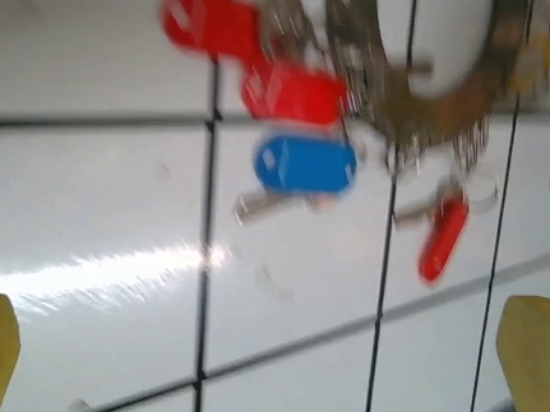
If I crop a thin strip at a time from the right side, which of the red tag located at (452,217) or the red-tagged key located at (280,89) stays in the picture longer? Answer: the red-tagged key
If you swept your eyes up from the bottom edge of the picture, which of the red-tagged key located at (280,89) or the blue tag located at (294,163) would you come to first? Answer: the blue tag
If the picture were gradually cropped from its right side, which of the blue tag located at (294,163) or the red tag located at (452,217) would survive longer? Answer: the blue tag
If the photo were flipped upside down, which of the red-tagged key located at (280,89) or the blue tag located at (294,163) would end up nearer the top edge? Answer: the blue tag
